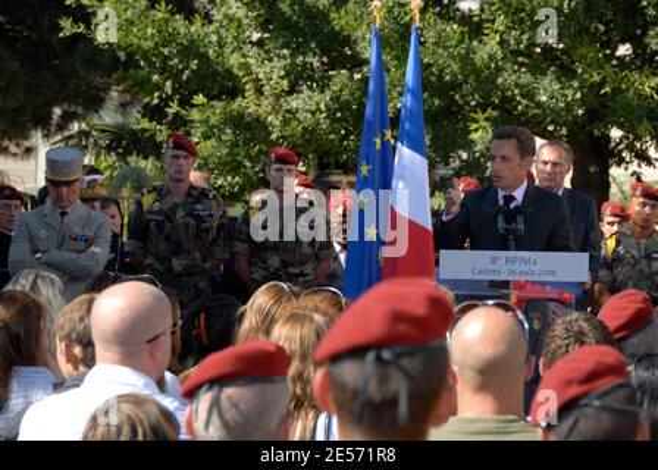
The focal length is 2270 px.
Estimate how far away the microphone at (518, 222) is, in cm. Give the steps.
Edge pixels: (517, 205), (519, 235)
Actual size parallel to the image plane ≈ 16.0 cm
Size in pixels = √((519 - 517)² + (235 - 205)²) = 30 px
Depth = focal length · actual size / size in pixels = 2270 · 16.0 / 30 = 1210.7 cm
